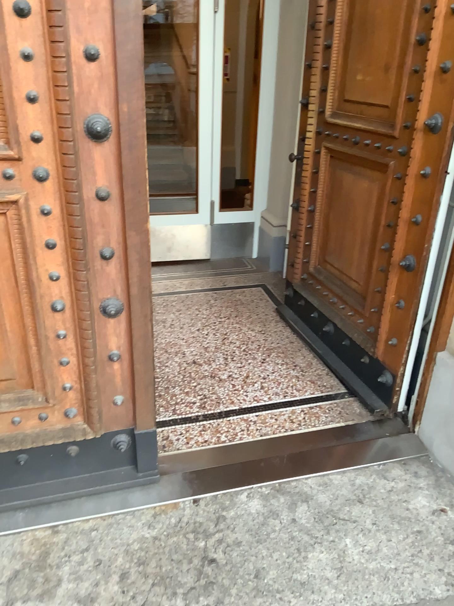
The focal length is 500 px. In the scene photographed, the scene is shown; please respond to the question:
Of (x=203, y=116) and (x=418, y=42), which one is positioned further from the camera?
(x=203, y=116)

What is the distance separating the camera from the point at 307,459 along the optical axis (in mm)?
2137

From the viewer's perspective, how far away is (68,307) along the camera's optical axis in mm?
1637

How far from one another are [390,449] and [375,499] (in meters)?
0.30

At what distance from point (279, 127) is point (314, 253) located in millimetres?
1415

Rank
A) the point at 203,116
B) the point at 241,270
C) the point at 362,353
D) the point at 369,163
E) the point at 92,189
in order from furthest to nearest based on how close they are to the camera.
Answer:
the point at 241,270
the point at 203,116
the point at 362,353
the point at 369,163
the point at 92,189

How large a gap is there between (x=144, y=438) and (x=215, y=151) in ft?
8.46

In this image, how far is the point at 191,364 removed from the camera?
2805 millimetres

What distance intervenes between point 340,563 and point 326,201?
5.93 feet

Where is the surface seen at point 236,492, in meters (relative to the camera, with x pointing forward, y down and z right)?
(1.97, 0.77, 0.04)

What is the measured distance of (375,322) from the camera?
94.9 inches

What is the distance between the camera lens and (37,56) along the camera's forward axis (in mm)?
1314

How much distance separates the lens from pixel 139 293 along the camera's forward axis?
168 cm

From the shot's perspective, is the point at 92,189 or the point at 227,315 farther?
the point at 227,315

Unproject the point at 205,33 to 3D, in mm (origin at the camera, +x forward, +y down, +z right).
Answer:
(3529, -1842, -142)

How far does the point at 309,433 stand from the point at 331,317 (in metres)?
0.74

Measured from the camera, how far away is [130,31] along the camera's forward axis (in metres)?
1.34

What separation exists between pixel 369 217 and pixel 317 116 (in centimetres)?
72

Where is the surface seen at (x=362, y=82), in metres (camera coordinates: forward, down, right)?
(2.36, -1.00, 0.64)

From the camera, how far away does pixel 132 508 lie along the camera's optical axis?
73.9 inches

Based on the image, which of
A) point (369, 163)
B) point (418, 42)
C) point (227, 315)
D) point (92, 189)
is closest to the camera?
point (92, 189)

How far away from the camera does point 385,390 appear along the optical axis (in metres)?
2.40

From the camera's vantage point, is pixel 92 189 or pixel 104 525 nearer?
pixel 92 189
